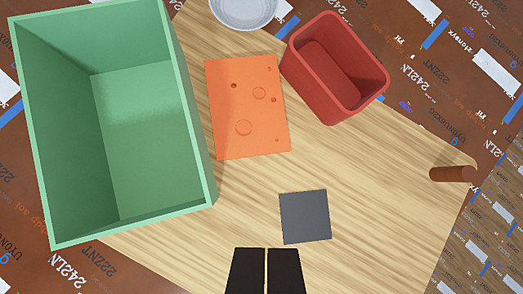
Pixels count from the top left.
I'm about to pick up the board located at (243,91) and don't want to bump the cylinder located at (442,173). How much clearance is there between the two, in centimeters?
25.8
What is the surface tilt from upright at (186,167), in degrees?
90
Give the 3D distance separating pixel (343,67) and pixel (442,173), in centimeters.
24.6
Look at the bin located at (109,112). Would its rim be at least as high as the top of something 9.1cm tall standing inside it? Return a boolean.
True
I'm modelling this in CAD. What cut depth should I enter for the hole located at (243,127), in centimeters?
0.5
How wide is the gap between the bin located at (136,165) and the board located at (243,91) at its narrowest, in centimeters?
1.0
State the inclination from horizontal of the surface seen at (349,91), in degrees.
0
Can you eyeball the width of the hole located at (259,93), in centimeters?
2.3
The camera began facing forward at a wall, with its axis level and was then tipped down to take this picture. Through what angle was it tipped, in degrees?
81
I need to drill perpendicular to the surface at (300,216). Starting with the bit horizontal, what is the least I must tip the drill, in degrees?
90
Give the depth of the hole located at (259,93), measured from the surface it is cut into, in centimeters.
0.5
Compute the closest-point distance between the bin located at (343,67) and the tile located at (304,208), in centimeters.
11.0
